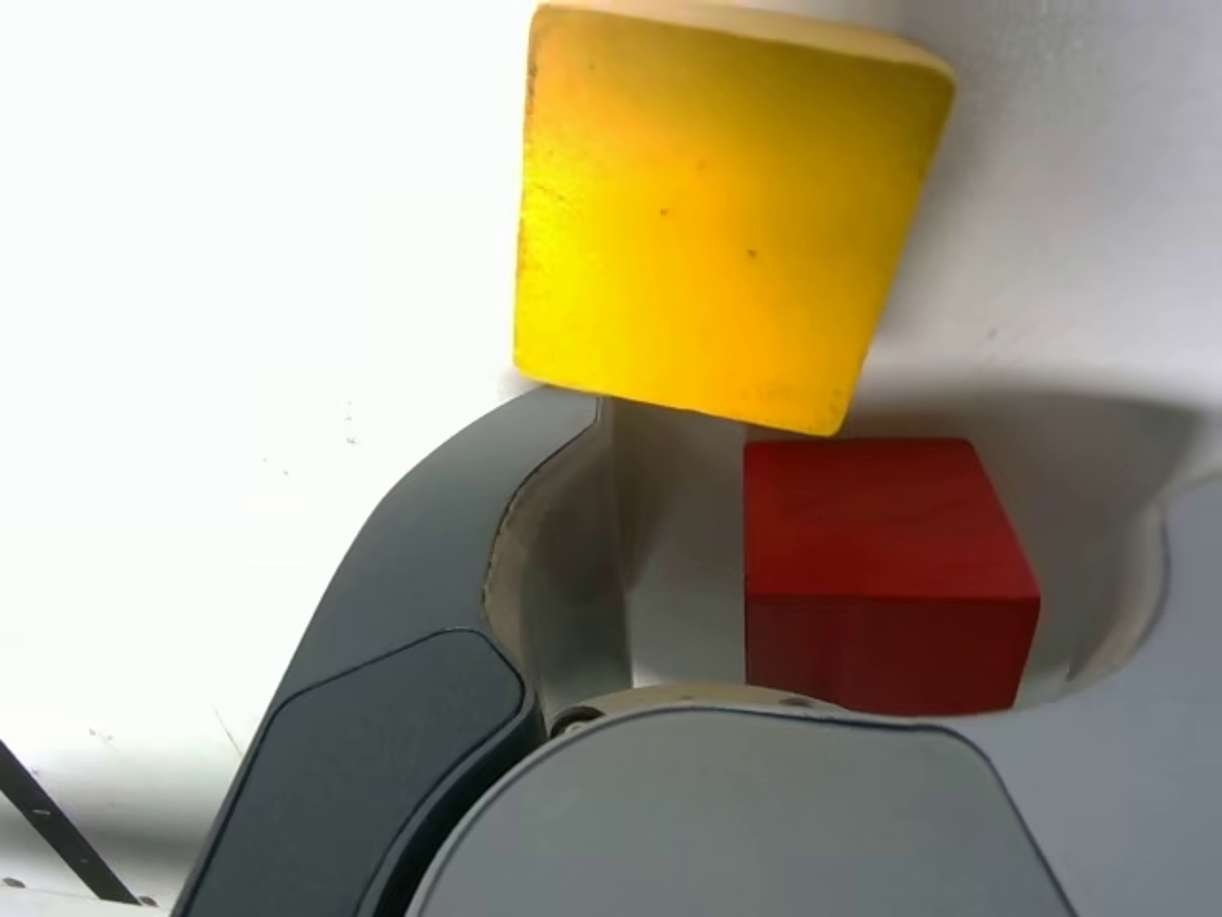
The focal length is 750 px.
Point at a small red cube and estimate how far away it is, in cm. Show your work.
Location: (886, 570)
Edges: (745, 576), (1035, 576)
Apparent size = 1035 - 745 = 290 px
Real size ~ 4.0 cm
Depth = focal length * real size / apparent size = 750 * 4.0 / 290 = 10.3 cm
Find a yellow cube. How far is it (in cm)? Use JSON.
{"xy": [715, 211], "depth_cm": 7.7}
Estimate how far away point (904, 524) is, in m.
0.113
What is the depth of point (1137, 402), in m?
0.122
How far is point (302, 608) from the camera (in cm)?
18.5
